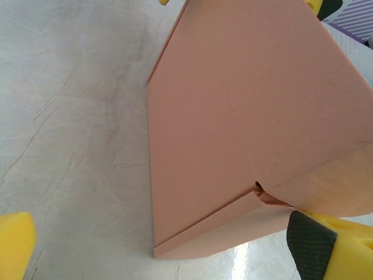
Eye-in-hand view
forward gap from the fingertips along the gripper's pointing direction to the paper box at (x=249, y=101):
3.1 centimetres
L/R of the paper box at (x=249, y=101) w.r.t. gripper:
right
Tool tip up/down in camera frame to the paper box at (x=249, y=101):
up
